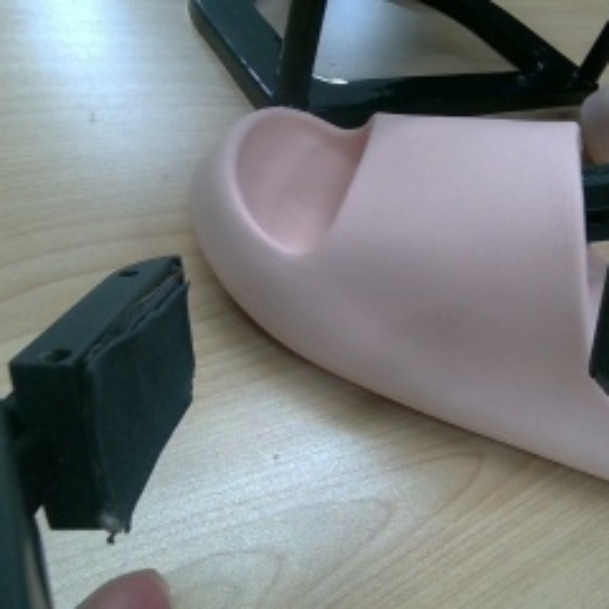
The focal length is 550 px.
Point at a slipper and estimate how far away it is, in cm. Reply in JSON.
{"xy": [389, 232], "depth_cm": 16.7}
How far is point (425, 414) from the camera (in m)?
0.20
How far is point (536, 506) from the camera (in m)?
0.18
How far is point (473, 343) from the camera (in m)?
0.17
